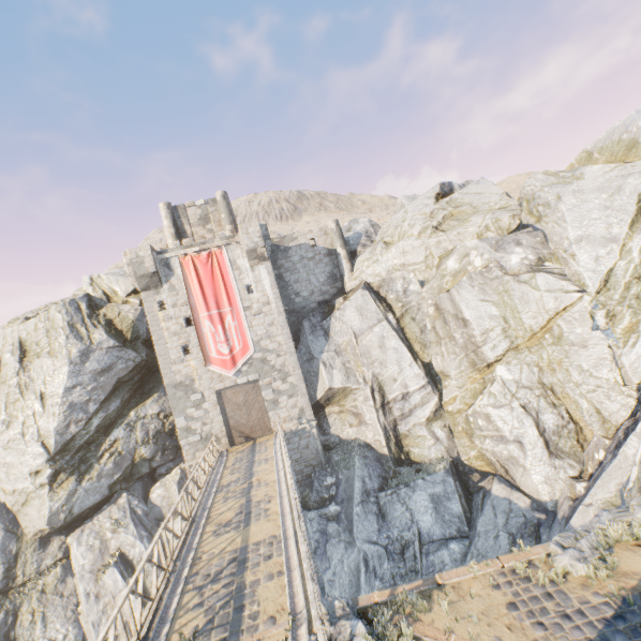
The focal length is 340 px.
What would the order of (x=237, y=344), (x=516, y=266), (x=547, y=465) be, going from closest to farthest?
(x=547, y=465) < (x=516, y=266) < (x=237, y=344)

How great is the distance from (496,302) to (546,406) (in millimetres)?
6002

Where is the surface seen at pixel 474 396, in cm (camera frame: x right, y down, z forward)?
(893, 438, 2006)

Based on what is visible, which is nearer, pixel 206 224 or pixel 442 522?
pixel 442 522

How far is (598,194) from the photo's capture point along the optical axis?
17596 millimetres

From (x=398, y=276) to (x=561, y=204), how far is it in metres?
10.8

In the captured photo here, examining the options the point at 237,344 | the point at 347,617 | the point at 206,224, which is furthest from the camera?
the point at 206,224

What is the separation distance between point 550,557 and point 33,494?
2672cm

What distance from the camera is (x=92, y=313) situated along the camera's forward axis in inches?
968

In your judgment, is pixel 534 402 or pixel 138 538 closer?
pixel 534 402

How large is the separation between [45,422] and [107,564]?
920 centimetres

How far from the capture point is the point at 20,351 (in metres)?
23.8

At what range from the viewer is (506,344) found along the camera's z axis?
61.5 feet

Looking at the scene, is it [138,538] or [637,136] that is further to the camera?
[138,538]

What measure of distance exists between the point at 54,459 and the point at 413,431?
73.1 feet

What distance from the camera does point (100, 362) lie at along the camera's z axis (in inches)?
903

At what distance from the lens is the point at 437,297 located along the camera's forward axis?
75.7ft

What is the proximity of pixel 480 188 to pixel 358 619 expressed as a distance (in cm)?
2839

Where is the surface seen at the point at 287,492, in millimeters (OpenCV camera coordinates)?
(-1337, 6969, 13986)

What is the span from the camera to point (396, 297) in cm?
2579

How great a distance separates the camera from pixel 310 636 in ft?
23.1

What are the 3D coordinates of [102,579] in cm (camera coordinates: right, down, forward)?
(-1230, 1457, 1939)

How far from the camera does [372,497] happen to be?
20.4 m
